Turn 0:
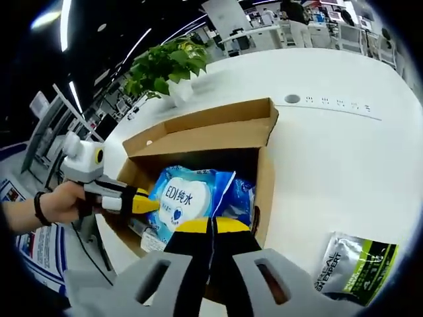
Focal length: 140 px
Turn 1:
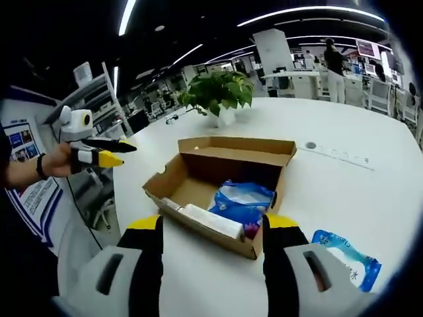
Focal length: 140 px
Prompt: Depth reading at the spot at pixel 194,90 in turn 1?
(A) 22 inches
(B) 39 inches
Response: (A)

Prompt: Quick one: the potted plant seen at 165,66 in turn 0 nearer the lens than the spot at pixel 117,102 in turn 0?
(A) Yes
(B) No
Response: (A)

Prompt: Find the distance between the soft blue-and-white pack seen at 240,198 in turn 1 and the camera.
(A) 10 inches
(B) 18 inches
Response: (A)

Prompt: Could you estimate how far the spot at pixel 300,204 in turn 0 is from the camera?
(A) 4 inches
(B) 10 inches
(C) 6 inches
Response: (C)

